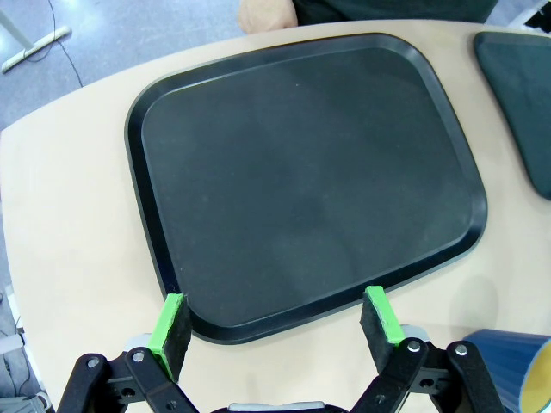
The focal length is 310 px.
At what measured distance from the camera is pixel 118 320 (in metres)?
0.257

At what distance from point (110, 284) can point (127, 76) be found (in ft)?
0.714

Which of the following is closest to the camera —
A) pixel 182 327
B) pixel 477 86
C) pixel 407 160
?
pixel 182 327

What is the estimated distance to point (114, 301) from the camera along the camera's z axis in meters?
0.259

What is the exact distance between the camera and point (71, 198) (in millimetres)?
269

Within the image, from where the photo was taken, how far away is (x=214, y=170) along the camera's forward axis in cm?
28.1

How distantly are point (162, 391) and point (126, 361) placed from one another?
0.020 meters

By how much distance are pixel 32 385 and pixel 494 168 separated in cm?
172.1

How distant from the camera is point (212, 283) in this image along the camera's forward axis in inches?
10.50

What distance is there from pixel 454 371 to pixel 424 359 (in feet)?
0.038

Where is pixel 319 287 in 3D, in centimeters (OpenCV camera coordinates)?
(4.1, 6.9, 27.4)

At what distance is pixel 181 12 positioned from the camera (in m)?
1.240

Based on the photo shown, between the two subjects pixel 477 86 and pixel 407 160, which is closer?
pixel 407 160

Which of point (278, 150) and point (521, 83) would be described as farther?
point (521, 83)

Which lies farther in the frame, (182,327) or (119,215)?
(119,215)

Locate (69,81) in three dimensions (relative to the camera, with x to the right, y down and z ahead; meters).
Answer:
(-0.964, -0.614, 1.153)

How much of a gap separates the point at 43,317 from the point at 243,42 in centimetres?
36.6

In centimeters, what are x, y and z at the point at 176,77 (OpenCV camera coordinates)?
(-9.8, -13.5, 28.4)

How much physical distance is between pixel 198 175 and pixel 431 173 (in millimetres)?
236

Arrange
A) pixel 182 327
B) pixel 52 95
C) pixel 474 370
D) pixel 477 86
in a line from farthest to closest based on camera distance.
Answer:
1. pixel 52 95
2. pixel 477 86
3. pixel 182 327
4. pixel 474 370

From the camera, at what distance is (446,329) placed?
281 millimetres

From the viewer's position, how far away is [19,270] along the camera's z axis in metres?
0.253

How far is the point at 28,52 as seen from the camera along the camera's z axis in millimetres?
1124
